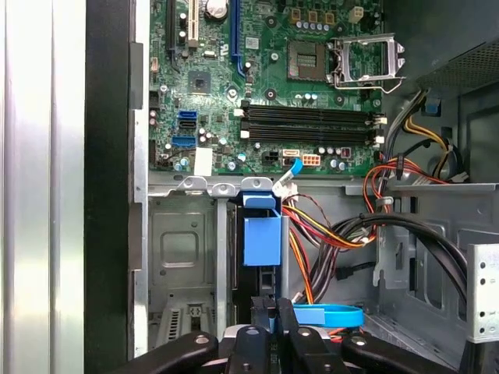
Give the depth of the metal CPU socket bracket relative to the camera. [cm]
That's 32.7 cm.
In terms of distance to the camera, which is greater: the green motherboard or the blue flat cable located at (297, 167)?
The green motherboard.
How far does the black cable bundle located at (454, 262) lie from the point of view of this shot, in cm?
Estimated at 23.2 cm.
